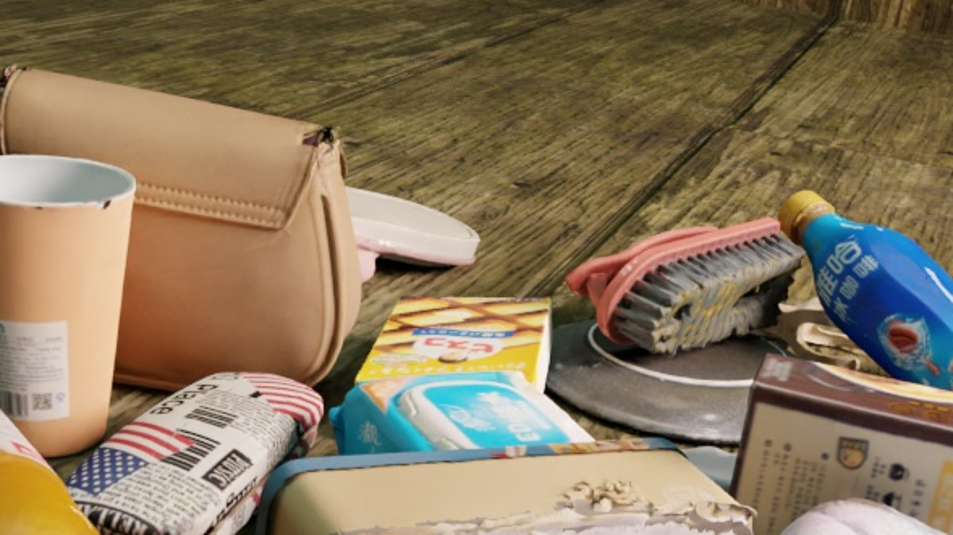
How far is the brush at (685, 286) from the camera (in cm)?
83.1
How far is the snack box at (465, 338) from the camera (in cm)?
76.7
